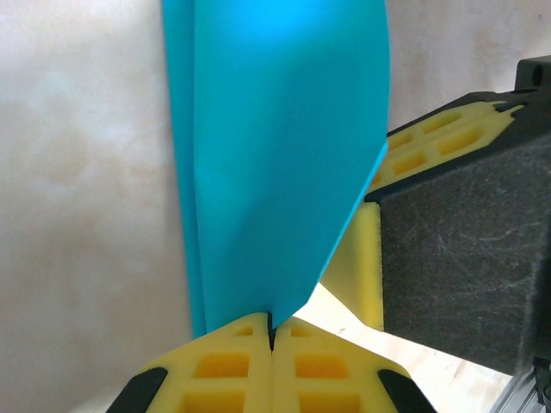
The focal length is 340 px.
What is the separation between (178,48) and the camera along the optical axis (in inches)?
3.31

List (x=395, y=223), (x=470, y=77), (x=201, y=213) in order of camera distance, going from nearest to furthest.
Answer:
(x=395, y=223), (x=201, y=213), (x=470, y=77)

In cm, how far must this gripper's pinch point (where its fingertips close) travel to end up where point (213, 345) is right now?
2.5

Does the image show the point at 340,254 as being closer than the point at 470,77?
Yes

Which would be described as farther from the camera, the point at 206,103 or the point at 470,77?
the point at 470,77

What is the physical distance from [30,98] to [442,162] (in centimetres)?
8.7

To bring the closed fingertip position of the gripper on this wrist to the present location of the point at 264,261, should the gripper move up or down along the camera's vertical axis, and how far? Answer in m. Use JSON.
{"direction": "up", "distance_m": 0.021}

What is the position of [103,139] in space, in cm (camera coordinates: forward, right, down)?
(8.0, -3.9, -1.7)

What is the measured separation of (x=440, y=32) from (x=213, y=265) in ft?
0.43

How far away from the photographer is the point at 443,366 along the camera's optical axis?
17.8 cm

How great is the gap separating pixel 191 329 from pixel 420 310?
0.06m

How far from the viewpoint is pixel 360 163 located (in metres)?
0.07

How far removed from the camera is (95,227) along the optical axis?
8.2 centimetres

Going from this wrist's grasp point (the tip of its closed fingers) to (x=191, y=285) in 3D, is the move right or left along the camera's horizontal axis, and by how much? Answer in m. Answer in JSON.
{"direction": "left", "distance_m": 0.023}

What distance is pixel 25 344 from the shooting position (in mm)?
78

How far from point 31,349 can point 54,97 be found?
0.191ft

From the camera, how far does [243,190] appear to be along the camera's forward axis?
89mm

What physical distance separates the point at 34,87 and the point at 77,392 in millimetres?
74

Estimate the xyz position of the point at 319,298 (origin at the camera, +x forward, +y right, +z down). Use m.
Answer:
(0.124, 0.018, 0.032)

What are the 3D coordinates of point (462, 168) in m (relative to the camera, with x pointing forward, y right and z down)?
(0.062, 0.035, -0.008)

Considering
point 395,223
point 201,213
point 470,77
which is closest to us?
point 395,223

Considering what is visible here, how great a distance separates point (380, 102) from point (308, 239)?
0.109ft

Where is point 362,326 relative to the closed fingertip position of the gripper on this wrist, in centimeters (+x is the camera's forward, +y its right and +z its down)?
(4.5, 3.7, 1.4)

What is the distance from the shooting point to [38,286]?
0.253 ft

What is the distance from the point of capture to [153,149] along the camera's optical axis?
8.6 centimetres

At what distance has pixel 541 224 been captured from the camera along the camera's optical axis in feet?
0.20
